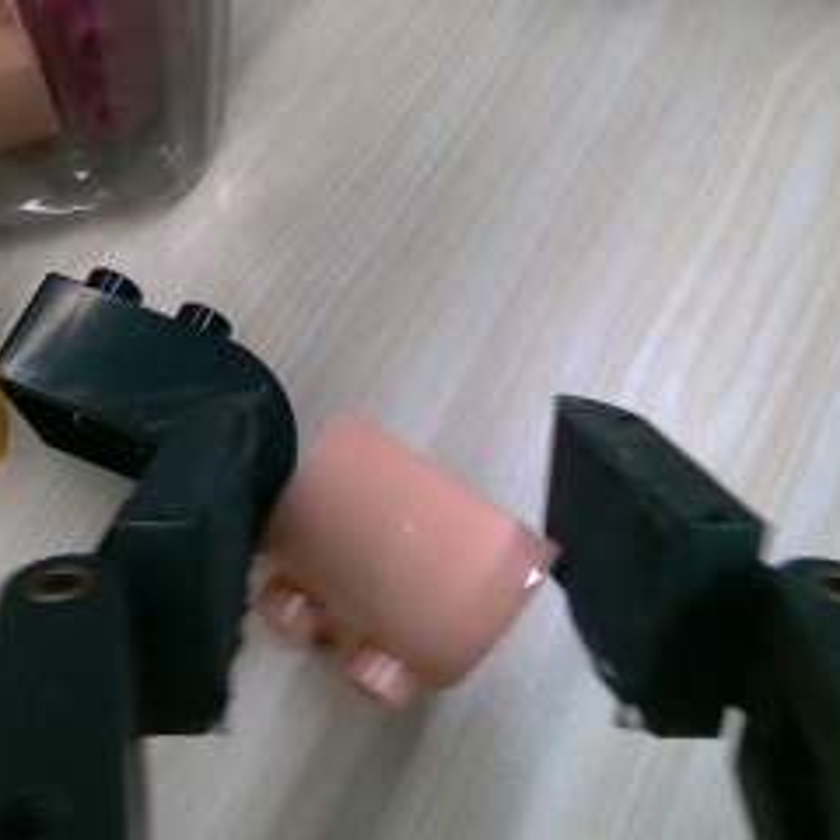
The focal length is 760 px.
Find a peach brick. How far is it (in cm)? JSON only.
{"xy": [404, 558], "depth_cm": 9.3}
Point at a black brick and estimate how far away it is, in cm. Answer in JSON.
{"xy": [120, 376], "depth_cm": 11.4}
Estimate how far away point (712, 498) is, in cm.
7.5
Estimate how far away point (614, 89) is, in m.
0.183
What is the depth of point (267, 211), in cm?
16.2
